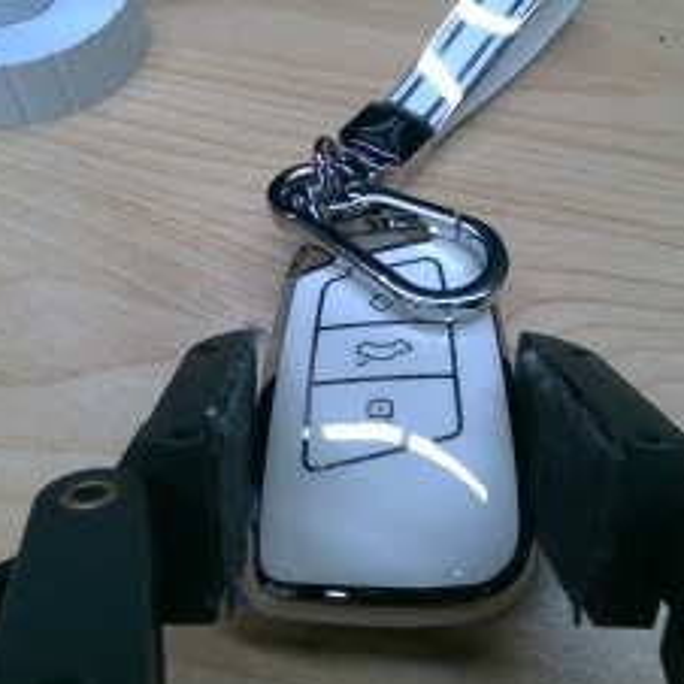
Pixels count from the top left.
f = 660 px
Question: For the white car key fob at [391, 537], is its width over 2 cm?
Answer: Yes.

